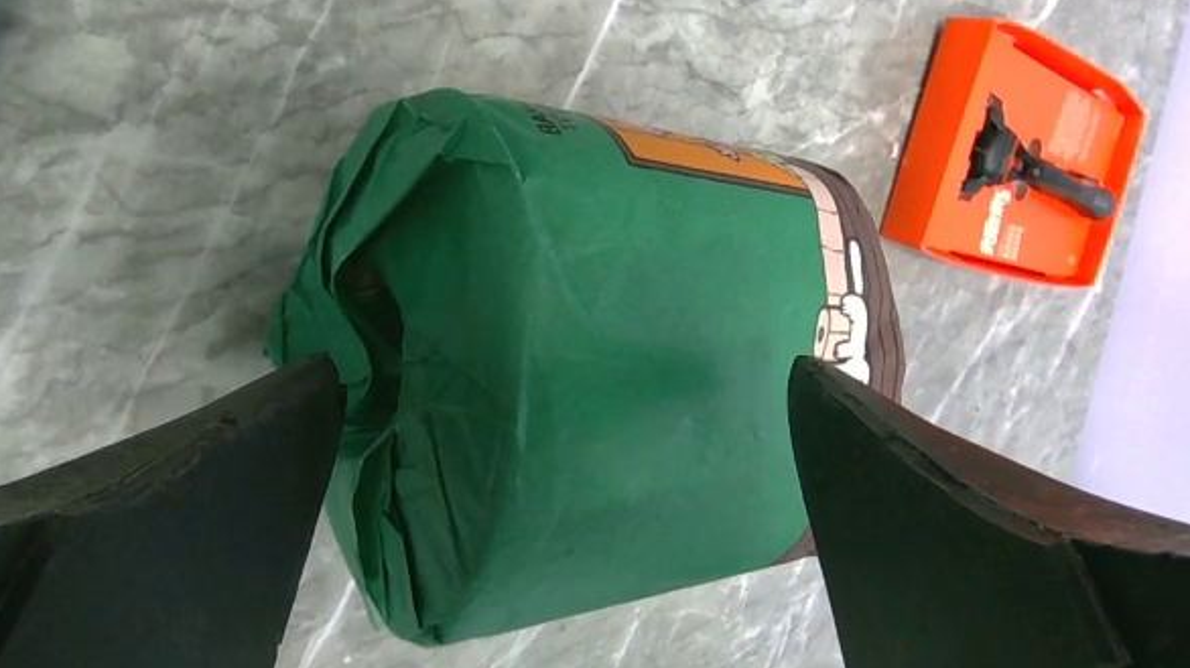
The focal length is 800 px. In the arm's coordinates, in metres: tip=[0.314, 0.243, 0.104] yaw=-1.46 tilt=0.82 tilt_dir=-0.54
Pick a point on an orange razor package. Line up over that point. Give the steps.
Orange razor package: at (1024, 139)
Where the gripper would land: (561, 377)
Offset right in the image ≈ 0.302 m
Offset up in the image ≈ 0.025 m
Image right, in the arm's axes = (cos(yaw), sin(yaw)) = (cos(-1.46), sin(-1.46)) = (0.111, -0.994)
Image up, in the arm's axes = (-sin(yaw), cos(yaw)) = (0.994, 0.111)
Move = offset right × image right + offset up × image up = 0.302 × (0.111, -0.994) + 0.025 × (0.994, 0.111) = (0.058, -0.297) m
Goal = tip + move = (0.314, 0.243) + (0.058, -0.297) = (0.372, -0.054) m
Length of the move = √(0.058² + (-0.297)²) = 0.303 m
Already lined up (within 0.02 m)? 0.303 ≥ 0.02, so no
